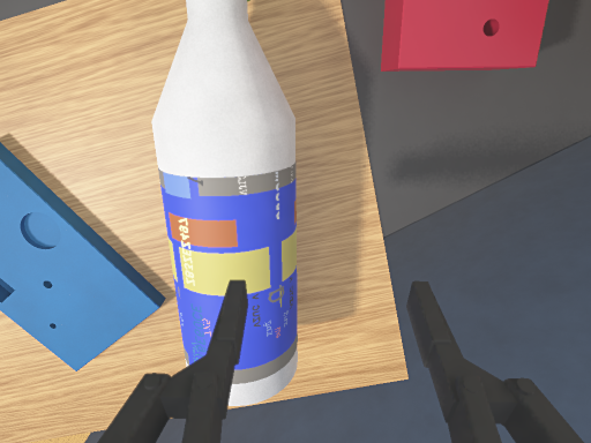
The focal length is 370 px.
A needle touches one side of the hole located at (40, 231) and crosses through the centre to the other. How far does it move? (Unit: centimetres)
2.5 centimeters
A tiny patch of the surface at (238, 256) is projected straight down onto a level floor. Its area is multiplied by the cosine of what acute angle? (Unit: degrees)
15 deg
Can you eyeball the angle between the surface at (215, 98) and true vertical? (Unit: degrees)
63 deg
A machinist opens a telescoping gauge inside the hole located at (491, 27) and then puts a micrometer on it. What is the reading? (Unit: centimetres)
0.7 centimeters
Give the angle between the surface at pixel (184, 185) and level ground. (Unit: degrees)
24 deg
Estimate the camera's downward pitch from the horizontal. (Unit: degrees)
69 deg
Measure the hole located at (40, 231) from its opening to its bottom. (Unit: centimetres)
0.4 centimeters
